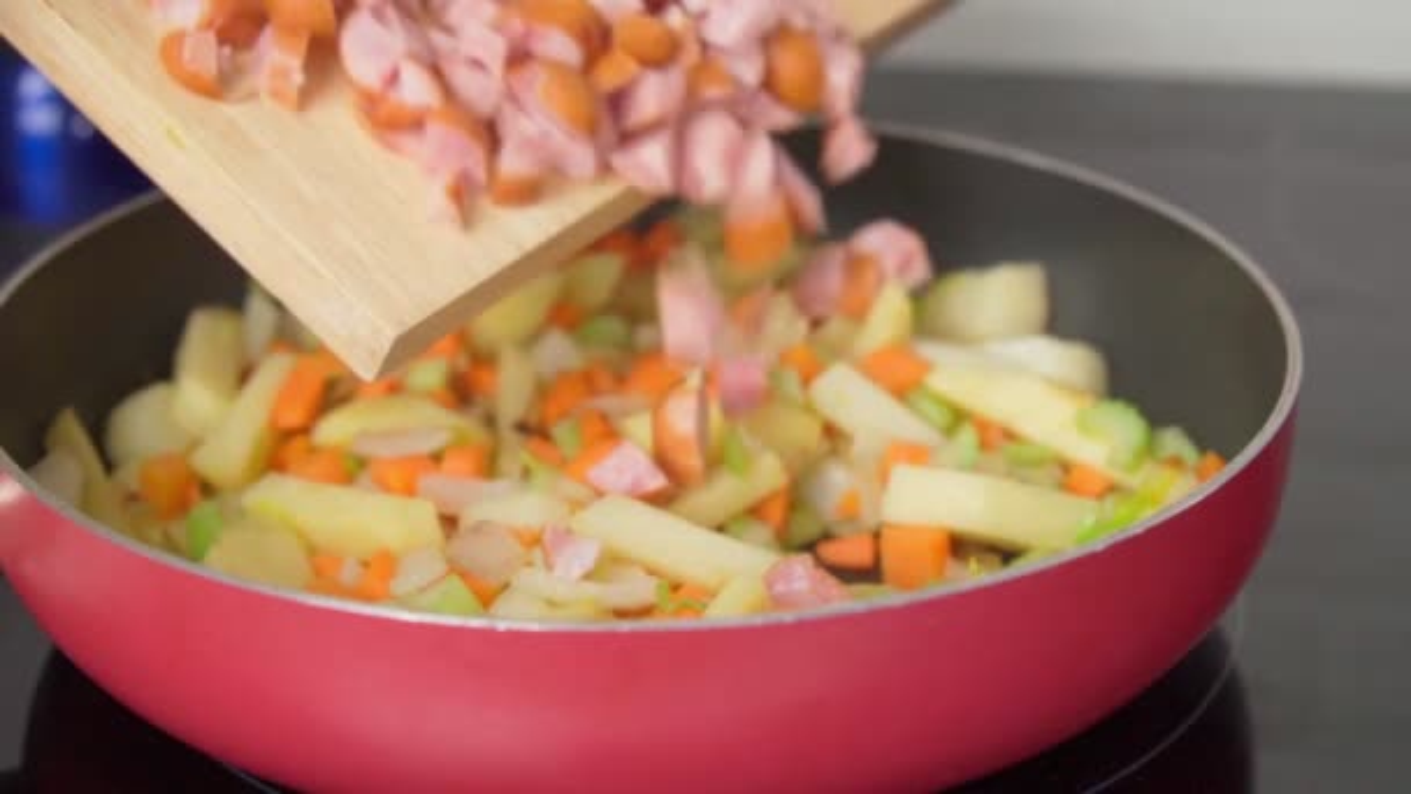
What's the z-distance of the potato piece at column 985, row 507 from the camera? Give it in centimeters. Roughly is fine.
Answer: 67cm or so.
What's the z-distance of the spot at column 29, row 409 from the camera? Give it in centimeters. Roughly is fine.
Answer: 70cm or so.
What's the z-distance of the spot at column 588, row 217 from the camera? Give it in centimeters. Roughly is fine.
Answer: 65cm or so.
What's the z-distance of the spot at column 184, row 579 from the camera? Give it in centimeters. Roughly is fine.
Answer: 57cm or so.
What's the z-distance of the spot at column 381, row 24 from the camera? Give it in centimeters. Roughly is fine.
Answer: 64cm or so.
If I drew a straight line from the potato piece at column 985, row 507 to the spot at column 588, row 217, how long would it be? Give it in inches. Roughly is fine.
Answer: The distance is about 4in.
